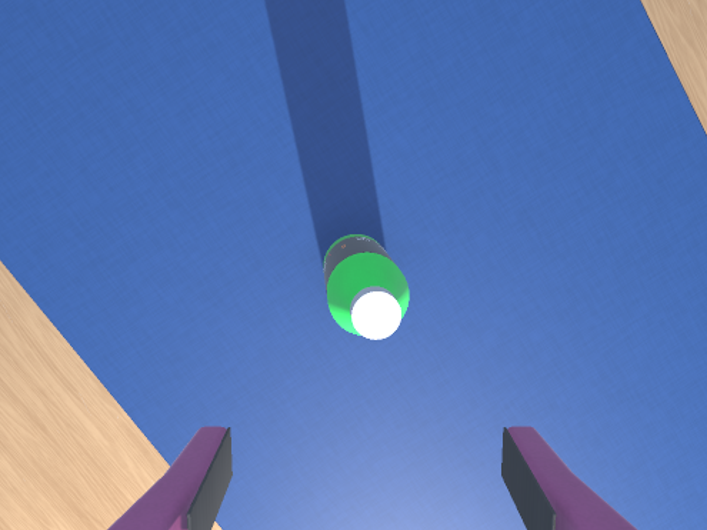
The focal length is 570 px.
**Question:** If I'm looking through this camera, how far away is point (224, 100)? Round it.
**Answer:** ~18 in.

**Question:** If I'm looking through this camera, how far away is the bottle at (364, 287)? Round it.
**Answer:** ~14 in.

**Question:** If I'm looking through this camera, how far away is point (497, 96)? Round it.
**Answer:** ~18 in.

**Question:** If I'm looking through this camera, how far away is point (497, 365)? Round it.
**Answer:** ~20 in.

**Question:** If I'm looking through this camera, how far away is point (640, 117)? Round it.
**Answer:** ~19 in.

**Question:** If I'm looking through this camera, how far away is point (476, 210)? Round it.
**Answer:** ~19 in.

